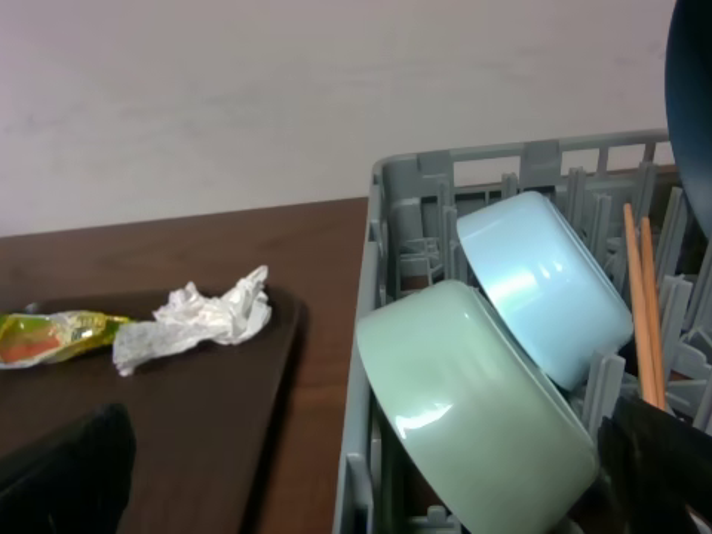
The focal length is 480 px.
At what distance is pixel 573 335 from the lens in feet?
0.779

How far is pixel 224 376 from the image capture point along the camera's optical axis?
36.0 centimetres

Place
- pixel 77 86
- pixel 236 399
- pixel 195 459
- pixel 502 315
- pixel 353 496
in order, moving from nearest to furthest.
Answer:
pixel 353 496 → pixel 502 315 → pixel 195 459 → pixel 236 399 → pixel 77 86

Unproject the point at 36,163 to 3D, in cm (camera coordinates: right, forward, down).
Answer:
(-40.6, 61.0, -13.1)

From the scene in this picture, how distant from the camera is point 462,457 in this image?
0.160 meters

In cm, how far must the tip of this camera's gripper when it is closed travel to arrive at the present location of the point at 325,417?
23.2

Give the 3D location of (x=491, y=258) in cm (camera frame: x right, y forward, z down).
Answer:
(7.1, 25.1, -0.4)

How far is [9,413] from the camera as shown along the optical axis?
0.355 m

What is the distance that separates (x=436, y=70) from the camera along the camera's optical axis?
1.771 feet

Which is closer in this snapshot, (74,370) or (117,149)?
(74,370)

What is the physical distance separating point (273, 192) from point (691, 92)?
1.483 ft

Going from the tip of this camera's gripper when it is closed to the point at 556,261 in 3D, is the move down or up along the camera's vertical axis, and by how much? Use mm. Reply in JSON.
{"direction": "up", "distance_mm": 37}

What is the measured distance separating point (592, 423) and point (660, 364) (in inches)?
1.70

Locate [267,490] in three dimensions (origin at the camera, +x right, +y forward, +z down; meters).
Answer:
(-0.051, 0.277, 0.128)

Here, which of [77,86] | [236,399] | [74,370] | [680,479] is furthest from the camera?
[77,86]

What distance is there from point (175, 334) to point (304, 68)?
0.334 m

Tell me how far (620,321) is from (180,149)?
52.8 centimetres

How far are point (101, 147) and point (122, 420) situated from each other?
59.9 cm

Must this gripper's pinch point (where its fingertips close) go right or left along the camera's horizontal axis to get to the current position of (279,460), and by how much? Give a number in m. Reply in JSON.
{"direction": "left", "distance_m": 0.047}

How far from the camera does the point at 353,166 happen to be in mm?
599

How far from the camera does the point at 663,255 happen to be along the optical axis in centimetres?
35.4

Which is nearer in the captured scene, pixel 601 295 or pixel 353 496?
pixel 353 496

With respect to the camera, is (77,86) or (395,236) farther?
(77,86)

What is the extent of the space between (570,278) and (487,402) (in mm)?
107

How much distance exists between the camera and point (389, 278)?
382 mm

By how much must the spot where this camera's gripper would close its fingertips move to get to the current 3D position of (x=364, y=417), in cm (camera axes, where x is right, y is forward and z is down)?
(0.2, 8.9, 2.3)

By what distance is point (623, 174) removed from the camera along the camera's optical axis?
0.422 meters
